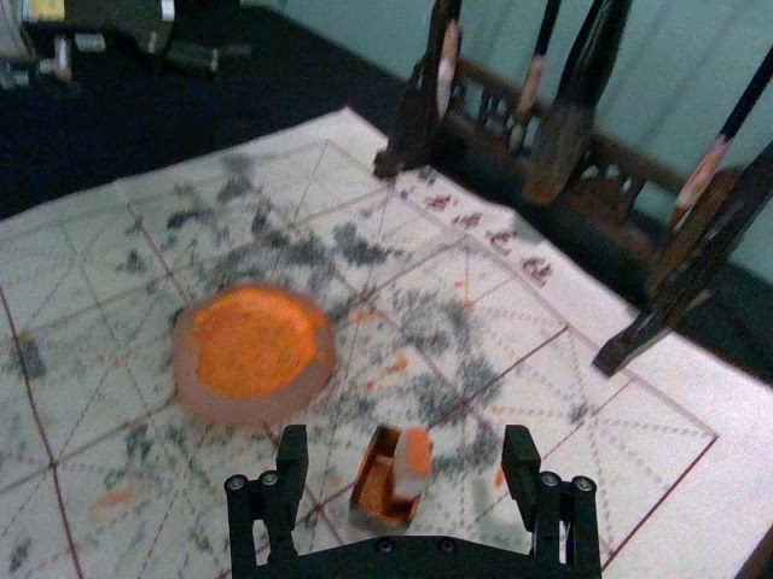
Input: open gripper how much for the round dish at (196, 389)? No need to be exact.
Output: About 9 centimeters.
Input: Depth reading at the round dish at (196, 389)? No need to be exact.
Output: About 26 centimeters.
